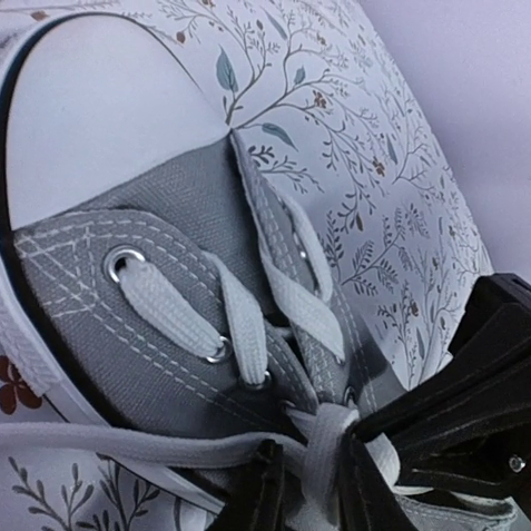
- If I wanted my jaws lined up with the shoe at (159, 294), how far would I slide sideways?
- 1.3 inches left.
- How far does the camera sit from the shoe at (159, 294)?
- 3.0 inches.
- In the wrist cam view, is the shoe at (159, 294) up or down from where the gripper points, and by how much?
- 1.9 inches up.
